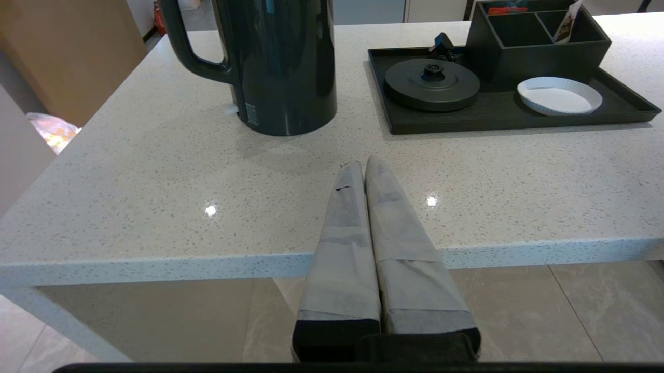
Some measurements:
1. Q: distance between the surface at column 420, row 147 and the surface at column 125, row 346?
around 490 mm
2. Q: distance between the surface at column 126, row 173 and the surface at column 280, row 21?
around 252 mm
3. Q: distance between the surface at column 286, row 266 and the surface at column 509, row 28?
around 500 mm
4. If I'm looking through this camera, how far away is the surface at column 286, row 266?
around 322 mm
